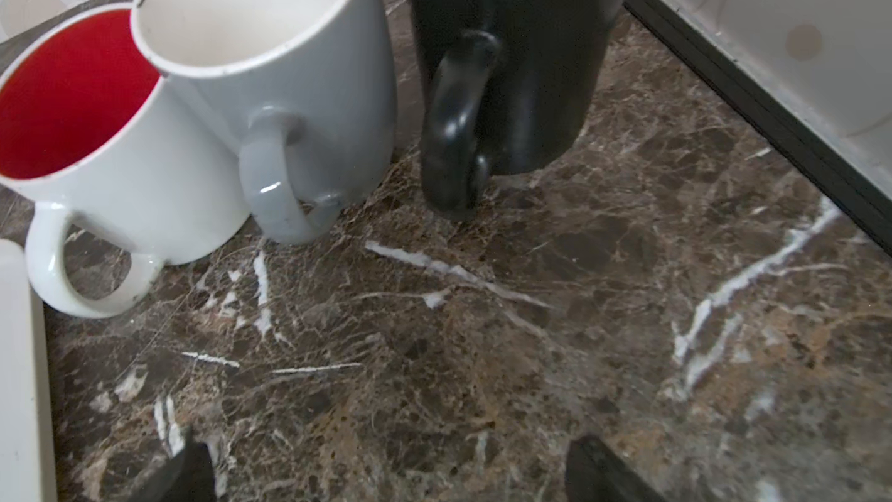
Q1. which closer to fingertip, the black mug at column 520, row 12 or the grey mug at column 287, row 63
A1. the grey mug

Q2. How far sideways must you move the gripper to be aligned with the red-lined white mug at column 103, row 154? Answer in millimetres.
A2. left: 96 mm

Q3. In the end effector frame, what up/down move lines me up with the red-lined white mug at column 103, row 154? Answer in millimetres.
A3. up: 42 mm

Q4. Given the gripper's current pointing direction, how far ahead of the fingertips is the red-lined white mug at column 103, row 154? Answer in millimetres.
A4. roughly 76 mm

